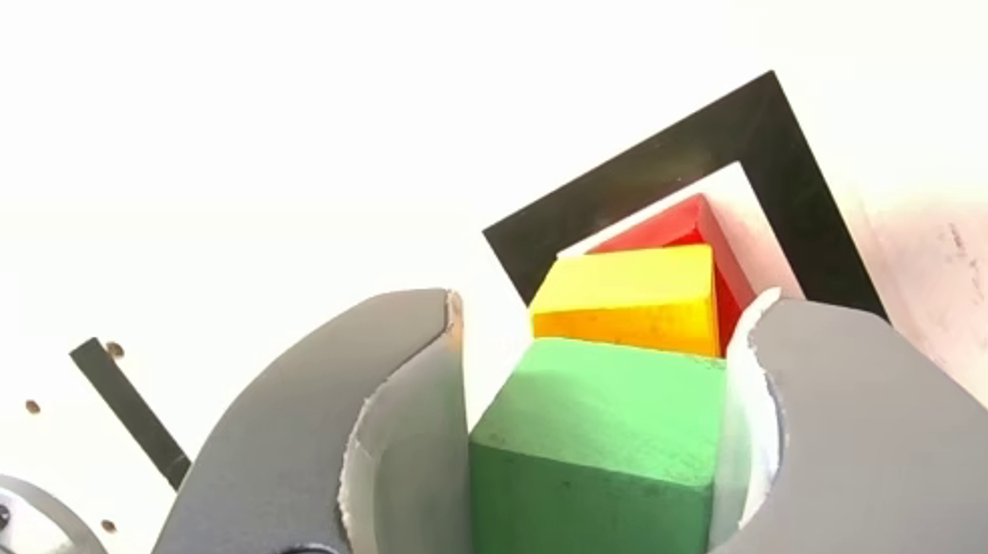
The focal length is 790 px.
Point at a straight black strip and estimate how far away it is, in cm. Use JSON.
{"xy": [93, 358], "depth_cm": 33.0}
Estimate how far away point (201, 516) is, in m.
0.079
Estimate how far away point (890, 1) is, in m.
0.198
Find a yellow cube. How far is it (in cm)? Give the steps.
Pixel: (645, 298)
Edge pixels: (533, 301), (713, 301)
Size in pixels = 713 - 533 = 180 px
Actual size ≈ 4.0 cm
Distance = focal length * actual size / size in pixels = 790 * 4.0 / 180 = 17.6 cm
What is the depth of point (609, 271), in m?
0.188
